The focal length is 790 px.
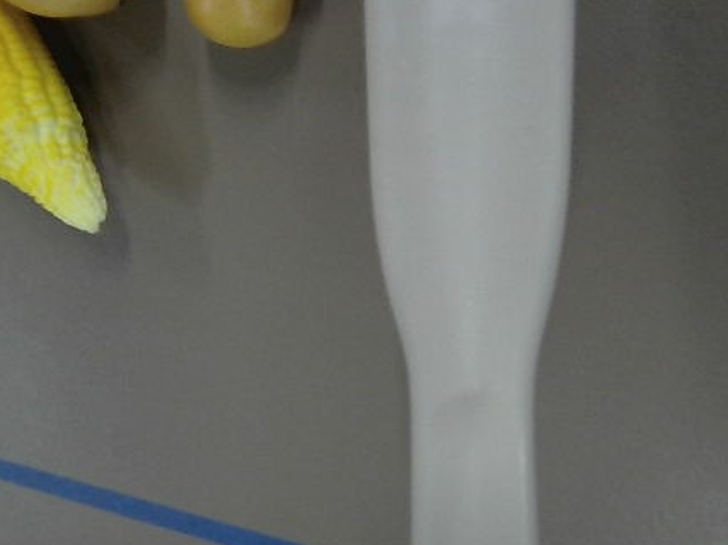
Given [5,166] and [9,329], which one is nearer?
[5,166]

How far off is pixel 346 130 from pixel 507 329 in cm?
15.4

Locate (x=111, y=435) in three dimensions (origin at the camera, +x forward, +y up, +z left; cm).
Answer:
(33.3, -6.8, 10.5)

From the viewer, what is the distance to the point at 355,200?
26.9 cm

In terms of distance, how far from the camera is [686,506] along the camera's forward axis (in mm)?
246

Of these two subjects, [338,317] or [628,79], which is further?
[338,317]

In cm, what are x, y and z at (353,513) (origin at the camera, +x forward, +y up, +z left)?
(29.4, -9.1, 0.4)

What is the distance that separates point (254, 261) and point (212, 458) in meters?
0.085

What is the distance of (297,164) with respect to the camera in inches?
10.84

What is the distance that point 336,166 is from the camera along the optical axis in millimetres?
270

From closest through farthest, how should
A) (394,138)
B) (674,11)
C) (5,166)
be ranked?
(394,138)
(674,11)
(5,166)

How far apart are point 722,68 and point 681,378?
0.093 meters

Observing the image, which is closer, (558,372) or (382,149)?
(382,149)

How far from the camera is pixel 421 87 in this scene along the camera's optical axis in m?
0.126

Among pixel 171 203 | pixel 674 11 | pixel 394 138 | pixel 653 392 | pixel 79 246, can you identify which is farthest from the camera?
pixel 79 246

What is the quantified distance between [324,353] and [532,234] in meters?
0.170

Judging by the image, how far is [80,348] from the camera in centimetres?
33.0

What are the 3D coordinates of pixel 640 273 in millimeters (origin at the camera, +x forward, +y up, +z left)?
(238, 0, -85)

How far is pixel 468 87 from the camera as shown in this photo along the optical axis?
0.405 ft

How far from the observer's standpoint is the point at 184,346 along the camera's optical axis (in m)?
0.309

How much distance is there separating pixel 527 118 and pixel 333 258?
0.521ft

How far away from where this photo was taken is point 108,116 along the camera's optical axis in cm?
30.2

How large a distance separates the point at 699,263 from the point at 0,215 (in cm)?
26.9
